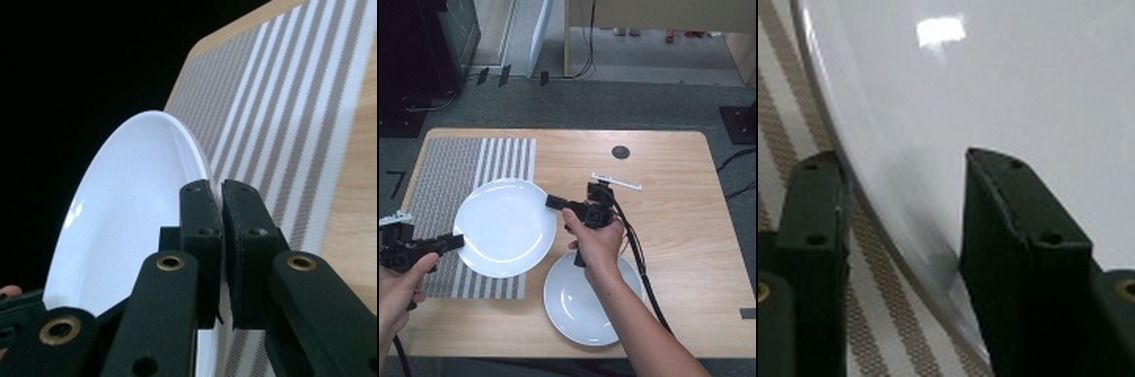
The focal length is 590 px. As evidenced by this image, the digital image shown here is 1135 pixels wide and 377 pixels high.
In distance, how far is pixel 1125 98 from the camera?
19.6 centimetres

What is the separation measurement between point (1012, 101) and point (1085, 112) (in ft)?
0.093

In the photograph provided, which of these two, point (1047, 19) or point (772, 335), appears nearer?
point (772, 335)

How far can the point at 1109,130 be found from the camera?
18.8 centimetres

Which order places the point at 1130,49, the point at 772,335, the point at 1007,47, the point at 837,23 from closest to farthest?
the point at 772,335
the point at 837,23
the point at 1007,47
the point at 1130,49

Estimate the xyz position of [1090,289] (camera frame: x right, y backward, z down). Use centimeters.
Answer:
(1.7, -7.4, 1.2)

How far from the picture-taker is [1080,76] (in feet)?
0.617

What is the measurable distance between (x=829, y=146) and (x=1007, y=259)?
18.0cm

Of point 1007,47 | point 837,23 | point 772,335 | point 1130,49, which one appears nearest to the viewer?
point 772,335

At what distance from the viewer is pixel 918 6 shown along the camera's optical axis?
0.149 meters

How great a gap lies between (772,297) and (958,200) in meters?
0.071

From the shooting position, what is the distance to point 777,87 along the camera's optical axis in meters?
0.245

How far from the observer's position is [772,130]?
0.232m

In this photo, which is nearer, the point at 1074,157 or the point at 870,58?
the point at 870,58

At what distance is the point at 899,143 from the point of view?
0.122m

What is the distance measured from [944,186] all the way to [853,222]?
11.3 cm

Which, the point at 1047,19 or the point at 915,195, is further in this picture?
the point at 1047,19

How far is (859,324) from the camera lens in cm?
21.8

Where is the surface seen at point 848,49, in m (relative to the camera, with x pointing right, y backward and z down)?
(-0.020, -0.115, -0.028)

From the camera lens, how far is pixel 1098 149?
0.598 feet

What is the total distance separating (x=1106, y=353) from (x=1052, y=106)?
0.119 m

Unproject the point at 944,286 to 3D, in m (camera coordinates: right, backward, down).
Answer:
(-0.001, -0.100, 0.016)

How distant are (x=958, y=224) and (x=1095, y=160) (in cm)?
7.0
